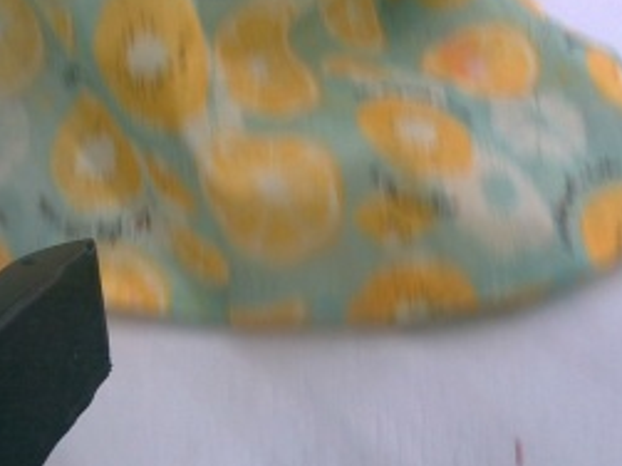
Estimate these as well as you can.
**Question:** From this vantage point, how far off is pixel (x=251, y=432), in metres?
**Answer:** 0.177

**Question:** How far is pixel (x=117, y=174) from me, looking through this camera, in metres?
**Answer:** 0.234

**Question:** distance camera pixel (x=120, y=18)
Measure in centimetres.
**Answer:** 22.2

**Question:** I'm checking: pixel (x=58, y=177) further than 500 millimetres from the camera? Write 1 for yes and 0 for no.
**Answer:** 0

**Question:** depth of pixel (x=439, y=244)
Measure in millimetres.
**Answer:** 203

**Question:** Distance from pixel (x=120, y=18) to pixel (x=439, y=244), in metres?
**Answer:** 0.159

